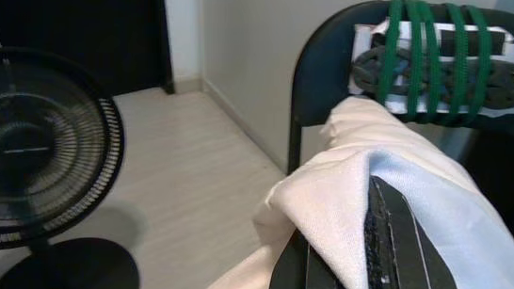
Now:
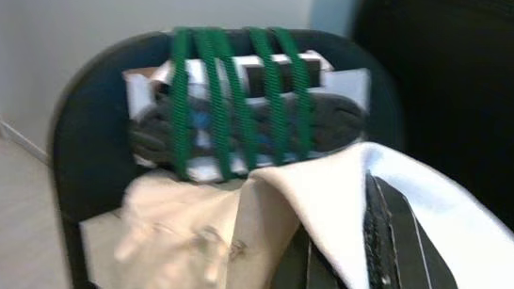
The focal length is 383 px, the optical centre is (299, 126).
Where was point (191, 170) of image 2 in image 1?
[388, 103]
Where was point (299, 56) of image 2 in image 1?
[487, 28]
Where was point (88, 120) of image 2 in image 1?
[322, 57]
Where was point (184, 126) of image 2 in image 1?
[390, 69]
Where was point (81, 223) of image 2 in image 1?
[303, 127]
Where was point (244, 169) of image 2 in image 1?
[425, 111]
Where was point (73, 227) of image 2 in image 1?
[298, 128]
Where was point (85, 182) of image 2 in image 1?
[312, 100]
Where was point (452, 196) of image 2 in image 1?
on the gripper
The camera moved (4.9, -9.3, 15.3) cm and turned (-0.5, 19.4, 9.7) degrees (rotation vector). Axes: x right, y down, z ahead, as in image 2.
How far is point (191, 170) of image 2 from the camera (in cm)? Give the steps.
Same point in image 1: (388, 103)
Lens distortion: small
Without the rotation = (388, 103) rotated by (0.5, -19.4, -9.7) degrees = (252, 97)
Disparity in y = 97 − 170 = -73 px
Pixels from centre = 97 − 126 = -29 px
Depth = (focal length × move down − pixels from centre × move ahead) / disparity = (383 × (-9.3) − (-29) × 15.3) / (-73) = (-3561.9 − (-443.7)) / (-73) = -3118.2 / (-73) = 42.7 cm
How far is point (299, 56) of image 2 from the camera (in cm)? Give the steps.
Same point in image 1: (487, 28)
Lens distortion: small
Without the rotation = (487, 28) rotated by (0.5, -19.4, -9.7) degrees = (328, 16)
Disparity in y = 16 − 56 = -40 px
Pixels from centre = 16 − 126 = -110 px
Depth = (focal length × move down − pixels from centre × move ahead) / disparity = (383 × (-9.3) − (-110) × 15.3) / (-40) = (-3561.9 − (-1683)) / (-40) = -1878.9 / (-40) = 47.0 cm
